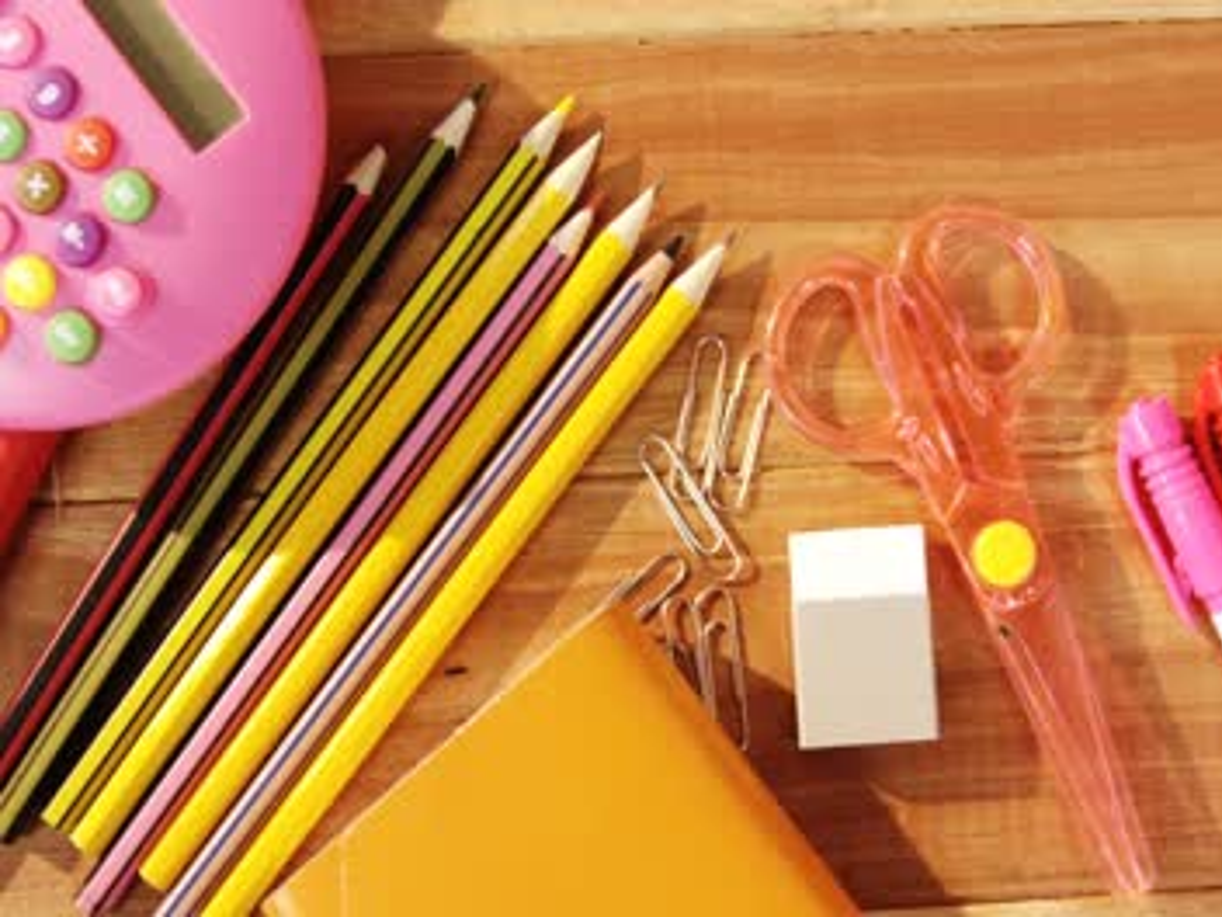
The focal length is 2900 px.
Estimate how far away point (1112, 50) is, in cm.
58.1
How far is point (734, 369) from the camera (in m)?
0.577
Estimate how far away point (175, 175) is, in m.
0.534
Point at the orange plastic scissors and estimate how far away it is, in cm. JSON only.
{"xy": [977, 477], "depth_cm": 57.1}
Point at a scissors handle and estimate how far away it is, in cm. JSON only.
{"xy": [918, 331], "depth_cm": 57.3}
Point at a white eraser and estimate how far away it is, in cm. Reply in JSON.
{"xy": [862, 637], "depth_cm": 55.9}
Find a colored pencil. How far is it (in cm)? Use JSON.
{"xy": [296, 474], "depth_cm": 56.5}
